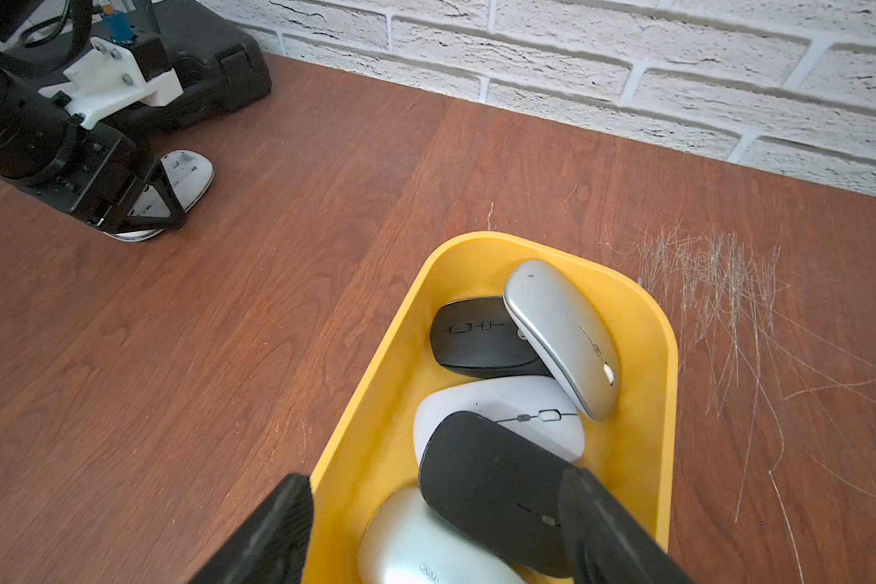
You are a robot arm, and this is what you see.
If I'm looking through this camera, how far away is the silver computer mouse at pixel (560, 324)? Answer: 9.3 inches
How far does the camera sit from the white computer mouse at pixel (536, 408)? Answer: 9.5 inches
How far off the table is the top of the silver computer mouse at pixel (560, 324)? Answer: 2.7 inches
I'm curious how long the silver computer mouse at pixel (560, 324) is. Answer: 4.2 inches
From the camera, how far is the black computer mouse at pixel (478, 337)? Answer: 10.4 inches
